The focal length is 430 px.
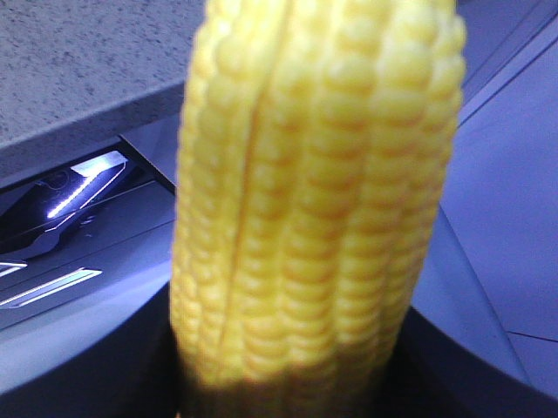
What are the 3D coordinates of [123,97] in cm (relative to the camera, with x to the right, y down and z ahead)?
(-9.4, -5.8, 26.2)

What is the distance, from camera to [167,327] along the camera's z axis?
84 millimetres

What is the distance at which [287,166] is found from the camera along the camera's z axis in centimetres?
6.6

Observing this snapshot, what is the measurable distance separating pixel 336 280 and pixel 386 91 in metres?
0.032

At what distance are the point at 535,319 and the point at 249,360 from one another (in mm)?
994

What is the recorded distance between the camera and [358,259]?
7.2 centimetres

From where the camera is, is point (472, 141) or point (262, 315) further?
point (472, 141)

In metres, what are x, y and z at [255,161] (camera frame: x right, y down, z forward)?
(-0.004, -0.005, 0.066)

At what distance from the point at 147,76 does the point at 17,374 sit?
1.012 metres

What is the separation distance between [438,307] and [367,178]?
1.158 m

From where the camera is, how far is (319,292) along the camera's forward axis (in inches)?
2.85

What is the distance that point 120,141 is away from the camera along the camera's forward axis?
0.331 metres

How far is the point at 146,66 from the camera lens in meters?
0.267

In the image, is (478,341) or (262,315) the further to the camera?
(478,341)

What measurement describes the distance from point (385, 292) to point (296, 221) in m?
0.022

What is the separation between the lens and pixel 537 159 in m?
0.663

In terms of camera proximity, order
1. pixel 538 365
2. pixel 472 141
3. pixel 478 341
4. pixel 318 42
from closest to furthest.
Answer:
pixel 318 42 → pixel 472 141 → pixel 538 365 → pixel 478 341

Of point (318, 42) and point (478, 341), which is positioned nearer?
point (318, 42)

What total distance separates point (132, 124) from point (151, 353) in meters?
0.242

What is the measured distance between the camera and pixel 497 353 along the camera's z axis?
106.0cm

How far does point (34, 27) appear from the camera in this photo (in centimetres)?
27.2

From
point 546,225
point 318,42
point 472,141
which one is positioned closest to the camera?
point 318,42

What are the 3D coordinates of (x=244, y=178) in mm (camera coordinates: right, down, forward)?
(-5, -3, 68)
